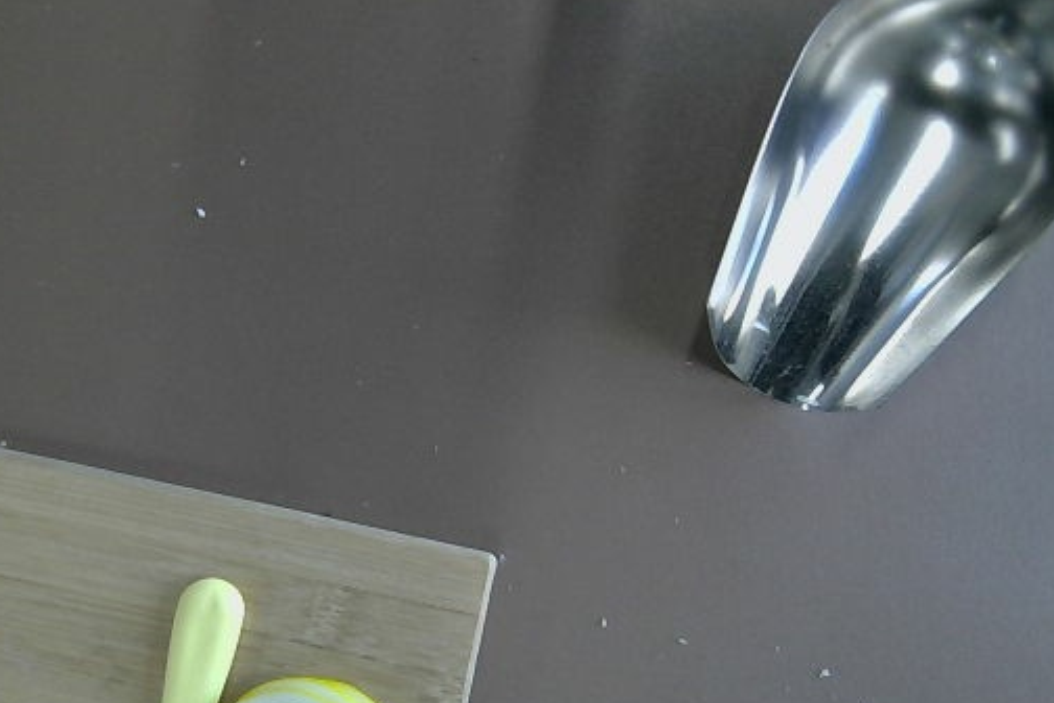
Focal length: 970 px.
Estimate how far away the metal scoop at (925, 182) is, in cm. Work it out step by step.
Actual size: about 9.1 cm
Opposite edges: (779, 109), (1035, 237)
Size in pixels = sqrt((1035 - 779)^2 + (237 - 109)^2) = 286 px
Distance = focal length * actual size / size in pixels = 970 * 9.1 / 286 = 30.9 cm
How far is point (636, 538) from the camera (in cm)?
34.6
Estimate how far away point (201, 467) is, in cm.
34.9
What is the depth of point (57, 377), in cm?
34.9
